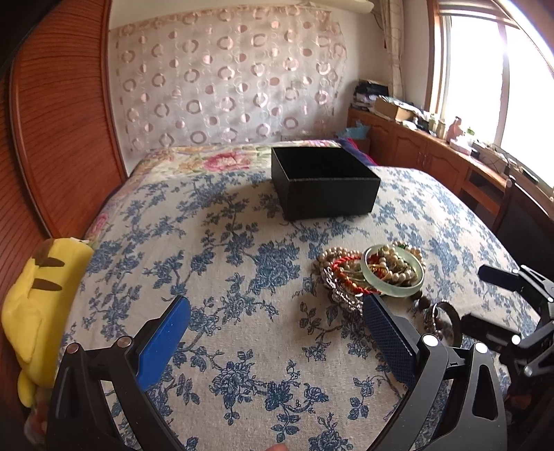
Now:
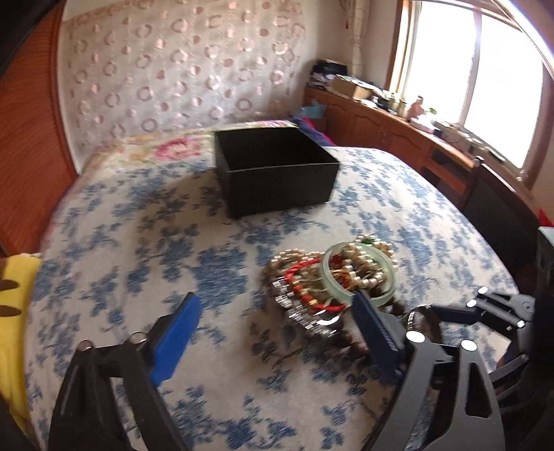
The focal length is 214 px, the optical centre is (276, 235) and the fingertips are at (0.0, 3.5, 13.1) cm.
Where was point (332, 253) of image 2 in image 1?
[371, 252]
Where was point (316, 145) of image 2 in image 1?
[360, 163]
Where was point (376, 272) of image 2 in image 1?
[408, 269]
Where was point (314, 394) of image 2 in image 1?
[348, 366]
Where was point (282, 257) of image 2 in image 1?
[329, 253]
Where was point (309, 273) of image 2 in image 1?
[351, 267]
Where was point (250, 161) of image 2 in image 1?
[304, 173]
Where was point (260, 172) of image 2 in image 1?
[314, 183]
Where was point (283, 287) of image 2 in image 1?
[329, 274]
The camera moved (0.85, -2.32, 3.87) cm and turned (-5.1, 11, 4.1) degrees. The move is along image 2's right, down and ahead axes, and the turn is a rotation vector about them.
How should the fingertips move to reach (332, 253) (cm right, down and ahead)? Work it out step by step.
Same point in image 1: (371, 252)
Lens distortion: small
With the camera's turn undone = (371, 252) rotated by (5.1, -11, -4.1) degrees = (325, 227)
Shift in y = 227 − 253 = -26 px
Pixels from centre = 227 − 235 = -8 px
Depth = (focal length × move down − pixels from centre × move ahead) ÷ shift = (214 × (-2.32) − (-8) × 3.87) ÷ (-26) = (-496.48 − (-30.96)) ÷ (-26) = -465.52 ÷ (-26) = 17.9 cm
Right of the camera = (x − centre x) × depth ÷ focal length = (332 − 276) × 17.9 ÷ 214 = 4.7 cm
Down from the camera = (y − centre y) × depth ÷ focal length = (253 − 235) × 17.9 ÷ 214 = 1.5 cm
From the fingertips = (right, down, depth) − fingertips = (4.7, 1.5, 17.9) − (0.0, 3.5, 13.1) = (4.7, -2.0, 4.8) cm
If I closed now, would that point be between the fingertips? no
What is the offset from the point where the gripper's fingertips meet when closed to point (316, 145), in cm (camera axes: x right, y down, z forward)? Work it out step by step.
Same point in image 1: (360, 163)
Lens distortion: small
With the camera's turn undone = (360, 163) rotated by (5.1, -11, -4.1) degrees = (312, 141)
Shift in x = 312 − 316 = -4 px, too small to triangulate
Estimated depth ≈ 25.7 cm
Right of the camera ≈ 5.2 cm
Down from the camera ≈ -11.8 cm
From the fingertips = (right, down, depth) − fingertips = (5.2, -11.8, 25.7) − (0.0, 3.5, 13.1) = (5.2, -15.3, 12.6) cm
If I closed now, would that point be between the fingertips? no
